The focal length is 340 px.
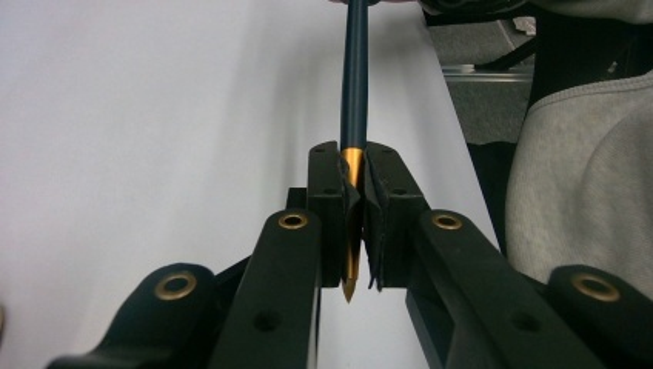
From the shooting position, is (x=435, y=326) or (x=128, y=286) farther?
(x=128, y=286)

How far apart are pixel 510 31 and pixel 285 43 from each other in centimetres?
135.1

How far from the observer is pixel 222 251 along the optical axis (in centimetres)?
18.6

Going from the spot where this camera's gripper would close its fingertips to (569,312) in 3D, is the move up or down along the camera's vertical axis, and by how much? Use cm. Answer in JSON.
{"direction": "down", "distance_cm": 2.0}

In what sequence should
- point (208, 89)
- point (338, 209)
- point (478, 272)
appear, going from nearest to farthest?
point (478, 272) → point (338, 209) → point (208, 89)

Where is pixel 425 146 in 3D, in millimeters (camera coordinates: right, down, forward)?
(68, -26, 228)

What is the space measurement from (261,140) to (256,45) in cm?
12.4

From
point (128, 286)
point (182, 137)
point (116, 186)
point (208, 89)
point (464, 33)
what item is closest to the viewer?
point (128, 286)

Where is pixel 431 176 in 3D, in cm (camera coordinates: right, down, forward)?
(6.7, -0.6, 21.3)

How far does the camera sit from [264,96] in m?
0.27

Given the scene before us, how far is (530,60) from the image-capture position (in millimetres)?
1202

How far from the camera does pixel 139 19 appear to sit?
1.133 ft

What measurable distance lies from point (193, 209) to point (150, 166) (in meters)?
0.05

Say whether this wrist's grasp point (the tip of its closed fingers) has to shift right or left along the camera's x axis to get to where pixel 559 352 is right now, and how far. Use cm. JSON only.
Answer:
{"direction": "right", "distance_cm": 2.2}

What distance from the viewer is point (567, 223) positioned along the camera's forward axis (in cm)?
22.1

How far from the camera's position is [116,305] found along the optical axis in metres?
0.17

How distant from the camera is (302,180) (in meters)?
0.21

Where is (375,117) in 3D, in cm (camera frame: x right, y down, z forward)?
(3.6, -5.0, 24.7)

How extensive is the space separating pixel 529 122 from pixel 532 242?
4.62 inches

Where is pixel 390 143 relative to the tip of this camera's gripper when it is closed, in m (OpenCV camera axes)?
(0.034, -0.030, 0.120)

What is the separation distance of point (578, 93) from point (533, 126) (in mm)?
40

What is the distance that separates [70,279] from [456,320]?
204mm

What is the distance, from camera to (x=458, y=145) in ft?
0.74

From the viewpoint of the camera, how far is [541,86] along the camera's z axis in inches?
14.65

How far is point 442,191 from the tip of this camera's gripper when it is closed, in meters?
0.11

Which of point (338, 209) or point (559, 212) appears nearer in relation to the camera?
point (338, 209)

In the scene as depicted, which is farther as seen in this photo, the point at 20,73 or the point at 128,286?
the point at 20,73
